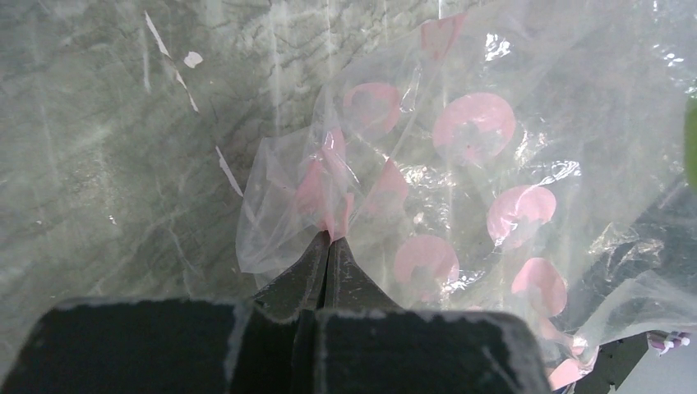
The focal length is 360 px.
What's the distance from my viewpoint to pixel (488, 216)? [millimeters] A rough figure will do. approximately 221 mm
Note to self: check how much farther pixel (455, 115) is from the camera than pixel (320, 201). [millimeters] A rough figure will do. approximately 50 mm
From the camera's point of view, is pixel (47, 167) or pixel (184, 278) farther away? pixel (184, 278)
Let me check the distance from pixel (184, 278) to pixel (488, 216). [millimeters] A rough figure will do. approximately 175 mm
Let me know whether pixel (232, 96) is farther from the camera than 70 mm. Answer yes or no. yes
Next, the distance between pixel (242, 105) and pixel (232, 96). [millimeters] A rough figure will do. approximately 6 mm
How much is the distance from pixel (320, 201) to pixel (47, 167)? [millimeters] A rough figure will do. approximately 103 mm
